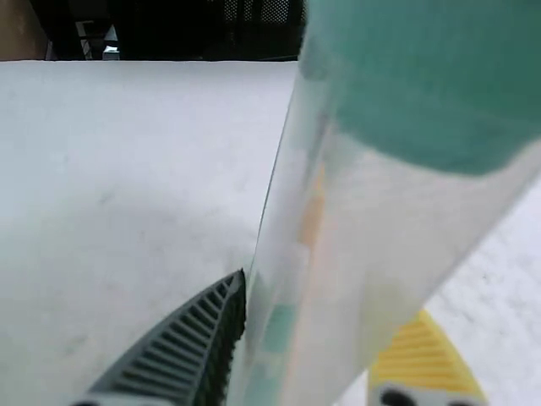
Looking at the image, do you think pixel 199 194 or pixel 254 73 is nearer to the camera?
pixel 199 194

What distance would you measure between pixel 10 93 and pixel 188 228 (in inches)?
9.09

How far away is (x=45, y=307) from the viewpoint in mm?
229

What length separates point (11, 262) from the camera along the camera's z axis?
24.6cm

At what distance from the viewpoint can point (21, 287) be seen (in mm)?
236

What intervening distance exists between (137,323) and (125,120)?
19.8 centimetres

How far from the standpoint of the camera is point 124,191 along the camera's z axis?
0.969ft

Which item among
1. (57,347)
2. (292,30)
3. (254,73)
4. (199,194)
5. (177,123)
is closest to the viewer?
(57,347)

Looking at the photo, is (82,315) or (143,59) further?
(143,59)

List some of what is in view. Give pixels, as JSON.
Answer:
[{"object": "pouch", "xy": [380, 211]}]

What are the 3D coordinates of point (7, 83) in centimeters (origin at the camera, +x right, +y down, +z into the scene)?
(-25.3, -11.5, 36.4)

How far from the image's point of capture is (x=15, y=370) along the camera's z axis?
0.669ft

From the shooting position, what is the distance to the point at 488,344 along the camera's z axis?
0.247 meters

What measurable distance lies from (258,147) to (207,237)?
0.359 ft

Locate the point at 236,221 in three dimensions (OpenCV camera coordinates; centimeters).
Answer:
(-2.7, 1.4, 28.9)

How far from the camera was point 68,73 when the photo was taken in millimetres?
386

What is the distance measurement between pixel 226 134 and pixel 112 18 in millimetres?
333

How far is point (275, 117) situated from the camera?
38.1 cm
